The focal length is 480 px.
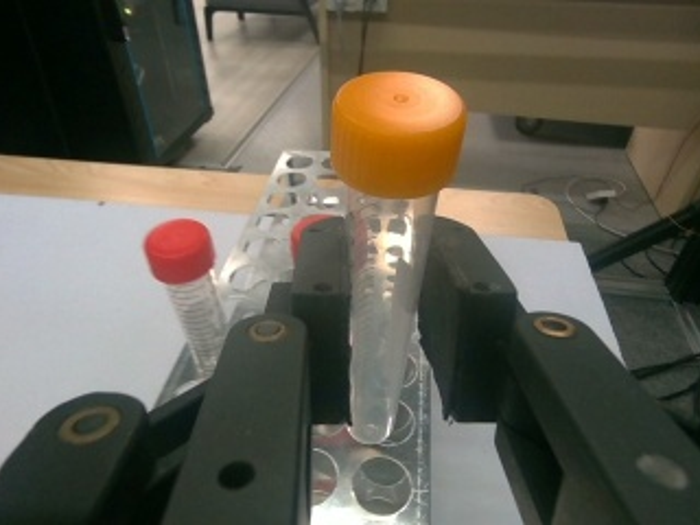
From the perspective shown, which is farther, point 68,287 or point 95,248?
point 95,248

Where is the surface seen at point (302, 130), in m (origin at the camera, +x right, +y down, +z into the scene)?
(-0.210, -0.591, 2.122)

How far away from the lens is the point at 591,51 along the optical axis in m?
1.265

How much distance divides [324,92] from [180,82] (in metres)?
0.622

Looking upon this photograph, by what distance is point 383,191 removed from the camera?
0.210 feet

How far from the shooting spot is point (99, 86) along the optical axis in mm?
1375

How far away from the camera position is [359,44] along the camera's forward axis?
1339 millimetres

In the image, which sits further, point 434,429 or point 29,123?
point 29,123

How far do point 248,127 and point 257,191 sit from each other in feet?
5.858

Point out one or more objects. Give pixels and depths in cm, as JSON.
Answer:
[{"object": "metal tube rack", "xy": [368, 469], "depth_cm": 15.5}, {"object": "orange-capped tube", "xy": [383, 252], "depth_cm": 7.8}]

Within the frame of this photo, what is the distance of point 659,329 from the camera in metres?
1.274

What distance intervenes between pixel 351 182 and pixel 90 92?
1.588 m

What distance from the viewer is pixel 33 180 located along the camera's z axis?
0.484 m

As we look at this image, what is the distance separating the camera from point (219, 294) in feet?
0.732

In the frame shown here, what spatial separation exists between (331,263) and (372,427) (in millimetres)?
66

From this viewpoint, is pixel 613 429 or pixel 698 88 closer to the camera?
pixel 613 429

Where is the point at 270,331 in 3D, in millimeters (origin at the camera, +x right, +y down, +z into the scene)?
(-12, 11, 74)

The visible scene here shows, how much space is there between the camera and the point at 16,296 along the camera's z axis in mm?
324
